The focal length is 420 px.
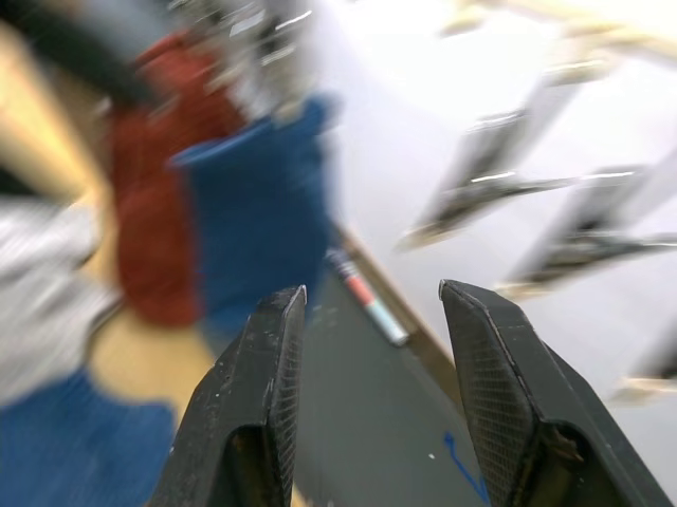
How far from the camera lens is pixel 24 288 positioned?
0.261 m

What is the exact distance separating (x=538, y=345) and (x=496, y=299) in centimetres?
1.5

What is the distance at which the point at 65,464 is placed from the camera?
0.211 meters

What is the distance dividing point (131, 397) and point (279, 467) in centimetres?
22.7

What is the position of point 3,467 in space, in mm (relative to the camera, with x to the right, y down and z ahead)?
(-170, 109, 206)

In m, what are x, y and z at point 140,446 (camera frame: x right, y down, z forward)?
(-0.111, 0.108, 0.225)

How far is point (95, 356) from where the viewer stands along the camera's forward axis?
0.854 ft

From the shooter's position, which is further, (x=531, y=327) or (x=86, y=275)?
(x=86, y=275)

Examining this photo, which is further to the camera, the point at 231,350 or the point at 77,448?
the point at 77,448

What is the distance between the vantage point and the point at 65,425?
224 millimetres

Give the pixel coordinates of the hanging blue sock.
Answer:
(260,212)

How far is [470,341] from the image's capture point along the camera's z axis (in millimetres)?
83

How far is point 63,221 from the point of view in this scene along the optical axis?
0.297 metres

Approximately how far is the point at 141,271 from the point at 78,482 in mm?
132

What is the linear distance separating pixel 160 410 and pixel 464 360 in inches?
8.68

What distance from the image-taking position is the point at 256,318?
0.260ft

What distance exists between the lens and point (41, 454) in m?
0.212

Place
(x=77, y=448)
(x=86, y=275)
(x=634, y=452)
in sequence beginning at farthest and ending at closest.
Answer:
1. (x=86, y=275)
2. (x=77, y=448)
3. (x=634, y=452)
